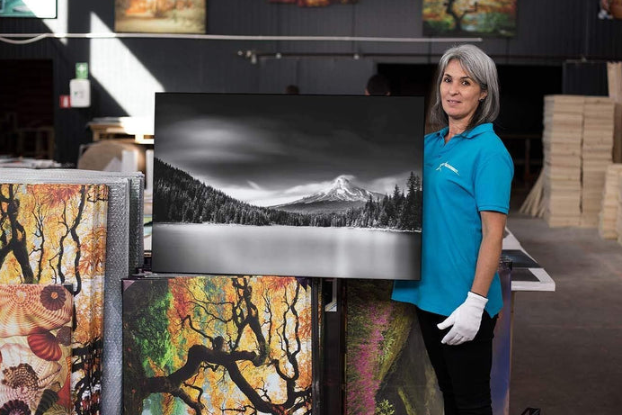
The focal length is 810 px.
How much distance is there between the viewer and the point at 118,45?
14.1 metres

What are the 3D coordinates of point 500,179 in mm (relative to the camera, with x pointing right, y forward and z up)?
(602, 2554, 89)

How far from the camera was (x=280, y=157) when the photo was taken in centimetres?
279

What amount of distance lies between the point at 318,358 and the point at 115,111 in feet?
39.3

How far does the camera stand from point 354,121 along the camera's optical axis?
2.74 metres

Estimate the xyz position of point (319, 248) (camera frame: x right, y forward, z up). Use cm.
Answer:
(3, 278, -14)

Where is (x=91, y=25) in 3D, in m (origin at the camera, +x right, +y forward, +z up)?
(-3.82, 14.11, 3.16)

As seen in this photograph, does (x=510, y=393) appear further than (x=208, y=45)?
No

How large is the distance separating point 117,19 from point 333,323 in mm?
11556

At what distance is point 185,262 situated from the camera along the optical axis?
2.85 meters

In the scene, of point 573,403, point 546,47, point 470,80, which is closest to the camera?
point 470,80

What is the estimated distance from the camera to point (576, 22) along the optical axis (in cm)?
1364

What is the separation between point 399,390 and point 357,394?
0.17 meters

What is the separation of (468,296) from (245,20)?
39.3 feet

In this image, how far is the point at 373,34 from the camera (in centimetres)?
1381

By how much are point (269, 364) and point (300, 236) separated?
1.57 ft

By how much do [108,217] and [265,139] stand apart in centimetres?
67

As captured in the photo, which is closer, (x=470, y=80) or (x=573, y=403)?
(x=470, y=80)

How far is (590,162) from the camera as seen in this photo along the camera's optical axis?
11.7 metres

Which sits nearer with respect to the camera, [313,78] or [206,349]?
[206,349]

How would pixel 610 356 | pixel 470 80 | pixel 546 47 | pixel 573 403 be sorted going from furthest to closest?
pixel 546 47
pixel 610 356
pixel 573 403
pixel 470 80

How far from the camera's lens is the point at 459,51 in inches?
105

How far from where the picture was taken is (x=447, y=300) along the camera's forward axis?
106 inches
